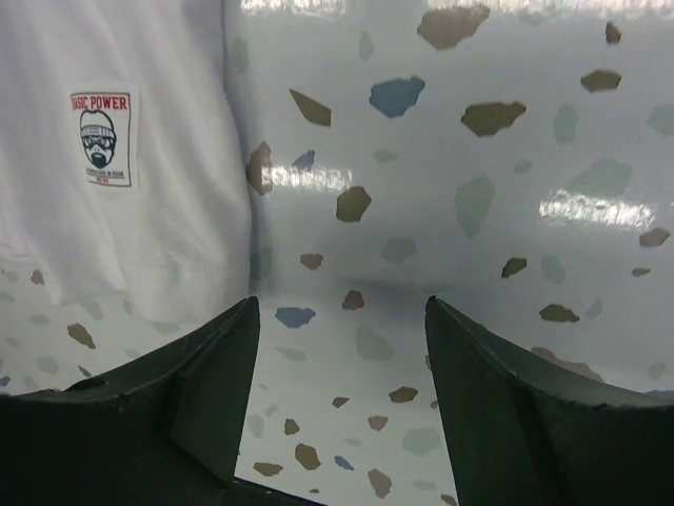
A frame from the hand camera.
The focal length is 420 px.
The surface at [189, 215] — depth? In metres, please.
0.161 m

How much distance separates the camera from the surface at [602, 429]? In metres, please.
0.048 m

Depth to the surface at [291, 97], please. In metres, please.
0.149 m

